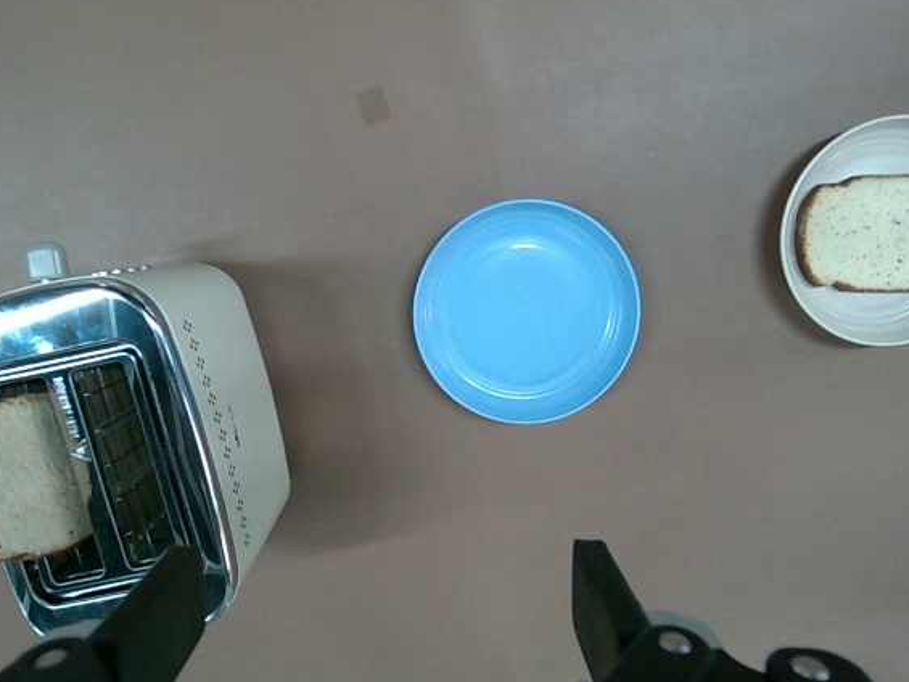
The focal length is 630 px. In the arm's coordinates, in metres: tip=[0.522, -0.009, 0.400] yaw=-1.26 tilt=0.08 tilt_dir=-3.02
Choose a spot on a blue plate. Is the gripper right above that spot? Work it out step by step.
Blue plate: pixel (528, 296)
Spot straight below the gripper: (426, 317)
Offset right in the image ~ 0.091 m
Offset up in the image ~ 0.016 m
Image right, in the arm's axes = (cos(yaw), sin(yaw)) = (cos(-1.26), sin(-1.26)) = (0.306, -0.952)
Image up, in the arm's axes = (-sin(yaw), cos(yaw)) = (0.952, 0.306)
Move = offset right * image right + offset up * image up = 0.091 * (0.306, -0.952) + 0.016 * (0.952, 0.306) = (0.043, -0.082) m
New position = tip + move = (0.522, -0.009) + (0.043, -0.082) = (0.565, -0.091) m
Length of the move = sqrt(0.043**2 + (-0.082)**2) = 0.093 m
Lined up (within 0.02 m)? 0.093 >= 0.02, so no
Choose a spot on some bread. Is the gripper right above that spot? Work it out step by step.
Bread: pixel (13, 489)
Spot straight below the gripper: (426, 317)
Offset right in the image ~ -0.247 m
Offset up in the image ~ -0.071 m
Image right, in the arm's axes = (cos(yaw), sin(yaw)) = (cos(-1.26), sin(-1.26)) = (0.306, -0.952)
Image up, in the arm's axes = (-sin(yaw), cos(yaw)) = (0.952, 0.306)
Move = offset right * image right + offset up * image up = -0.247 * (0.306, -0.952) + (-0.071) * (0.952, 0.306) = (-0.143, 0.213) m
New position = tip + move = (0.522, -0.009) + (-0.143, 0.213) = (0.379, 0.204) m
Length of the move = sqrt((-0.143)**2 + 0.213**2) = 0.257 m
Lined up (within 0.02 m)? 0.257 >= 0.02, so no
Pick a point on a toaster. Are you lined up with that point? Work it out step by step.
Toaster: pixel (145, 356)
Spot straight below the gripper: (426, 317)
Offset right in the image ~ -0.173 m
Offset up in the image ~ 0.004 m
Image right, in the arm's axes = (cos(yaw), sin(yaw)) = (cos(-1.26), sin(-1.26)) = (0.306, -0.952)
Image up, in the arm's axes = (-sin(yaw), cos(yaw)) = (0.952, 0.306)
Move = offset right * image right + offset up * image up = -0.173 * (0.306, -0.952) + 0.004 * (0.952, 0.306) = (-0.049, 0.166) m
New position = tip + move = (0.522, -0.009) + (-0.049, 0.166) = (0.473, 0.157) m
Length of the move = sqrt((-0.049)**2 + 0.166**2) = 0.173 m
Lined up (within 0.02 m)? 0.173 >= 0.02, so no
